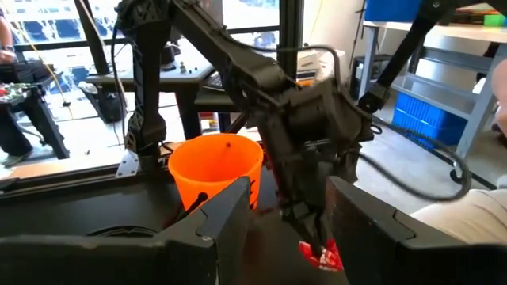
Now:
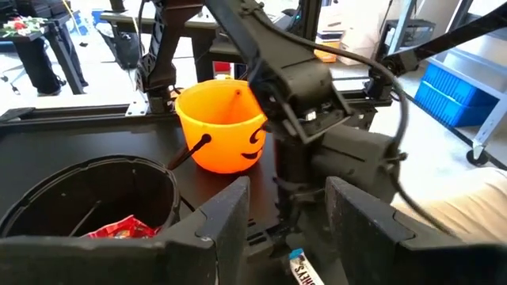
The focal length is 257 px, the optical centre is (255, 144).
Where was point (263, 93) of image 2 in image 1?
moved
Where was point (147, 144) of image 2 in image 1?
[140, 205]
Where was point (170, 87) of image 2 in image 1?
[159, 144]
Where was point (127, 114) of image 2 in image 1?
[117, 175]
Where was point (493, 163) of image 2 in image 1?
[475, 180]
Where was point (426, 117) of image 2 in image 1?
[406, 142]
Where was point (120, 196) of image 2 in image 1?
hidden
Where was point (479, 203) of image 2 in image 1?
[473, 226]
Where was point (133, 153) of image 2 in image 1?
[127, 217]
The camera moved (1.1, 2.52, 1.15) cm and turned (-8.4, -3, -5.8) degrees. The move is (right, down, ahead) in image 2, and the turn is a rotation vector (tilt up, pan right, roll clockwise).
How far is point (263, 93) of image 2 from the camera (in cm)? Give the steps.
In image 1: it moved, so can't triangulate
Depth by eye ≈ 26.6 cm
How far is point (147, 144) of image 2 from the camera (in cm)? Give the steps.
In image 1: (140, 205)
Lens distortion: small
With the camera's turn undone = (140, 205) rotated by (8.4, 3, 5.8) degrees = (154, 155)
Disparity in y = 155 - 144 = 11 px
Pixels from centre = 155 - 144 = 11 px
Depth = (focal length × move down - pixels from centre × move ahead) / disparity = (257 × 2.52 - 11 × 1.15) / 11 = (647.64 - 12.65) / 11 = 634.99 / 11 = 57.7 cm
